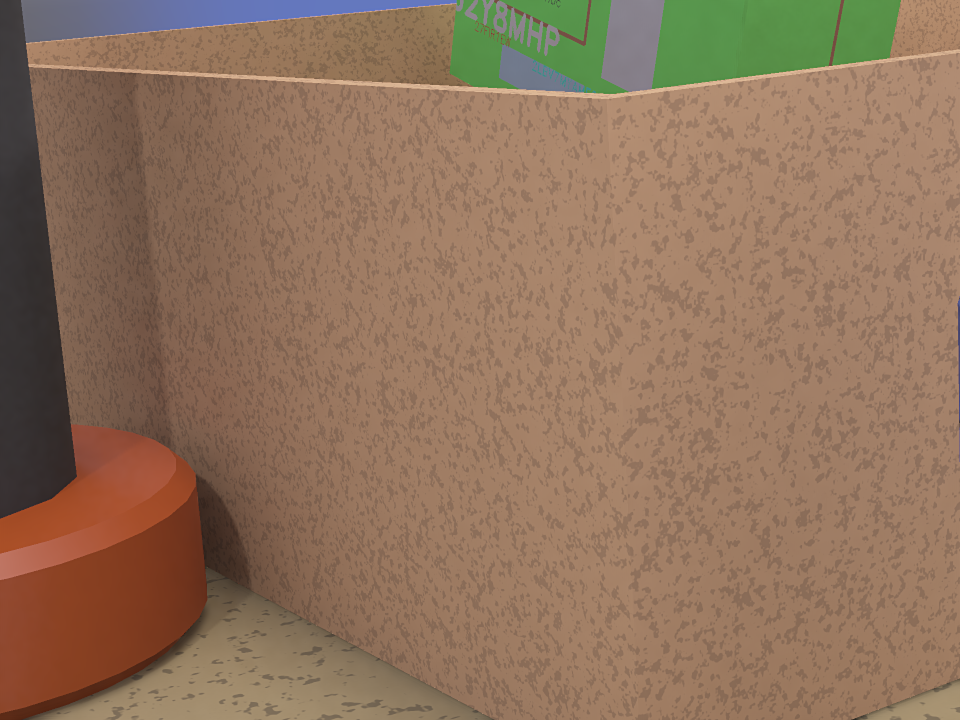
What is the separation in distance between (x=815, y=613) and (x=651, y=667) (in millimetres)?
38

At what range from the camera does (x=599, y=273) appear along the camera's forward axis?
31.3cm

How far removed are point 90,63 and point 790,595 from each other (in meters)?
0.405

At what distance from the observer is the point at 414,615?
0.386m

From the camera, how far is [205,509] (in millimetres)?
464

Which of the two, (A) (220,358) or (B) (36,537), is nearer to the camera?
(B) (36,537)

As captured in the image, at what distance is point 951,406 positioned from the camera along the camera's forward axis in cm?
35.9

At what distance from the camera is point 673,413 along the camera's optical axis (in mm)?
321

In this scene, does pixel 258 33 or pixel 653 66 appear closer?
pixel 653 66

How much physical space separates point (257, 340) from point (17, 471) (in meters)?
0.059

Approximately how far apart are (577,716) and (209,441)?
0.146m

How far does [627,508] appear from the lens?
318 millimetres

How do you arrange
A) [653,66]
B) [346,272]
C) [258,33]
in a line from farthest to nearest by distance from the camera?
[258,33], [653,66], [346,272]

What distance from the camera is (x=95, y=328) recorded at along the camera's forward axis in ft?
1.650

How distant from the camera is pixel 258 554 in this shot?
0.443m

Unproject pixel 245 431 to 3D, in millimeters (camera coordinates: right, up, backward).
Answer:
(-54, -16, -437)

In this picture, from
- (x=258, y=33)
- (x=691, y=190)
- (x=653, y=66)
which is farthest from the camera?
(x=258, y=33)

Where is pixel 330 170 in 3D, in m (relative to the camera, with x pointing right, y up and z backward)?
(-0.030, 0.038, -0.382)

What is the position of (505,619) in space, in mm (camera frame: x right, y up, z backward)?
(5, -48, -357)

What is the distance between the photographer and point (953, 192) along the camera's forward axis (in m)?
0.351

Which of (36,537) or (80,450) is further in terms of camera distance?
(80,450)

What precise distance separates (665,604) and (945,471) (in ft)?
0.226

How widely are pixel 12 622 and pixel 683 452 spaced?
141 mm
